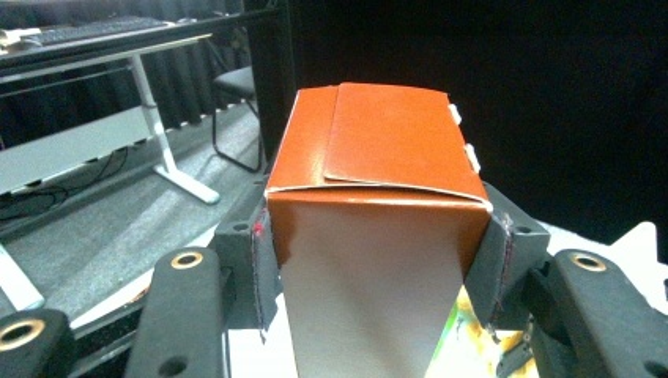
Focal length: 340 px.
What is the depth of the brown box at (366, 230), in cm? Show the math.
Actual span ≈ 5.1 cm
Edges: (274, 230), (482, 230)
Apparent span = 482 - 274 = 208 px
Depth = focal length * actual span / apparent span = 340 * 5.1 / 208 = 8.3 cm
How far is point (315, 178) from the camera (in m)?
0.084
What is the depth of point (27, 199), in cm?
163.6
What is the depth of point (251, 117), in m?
2.404
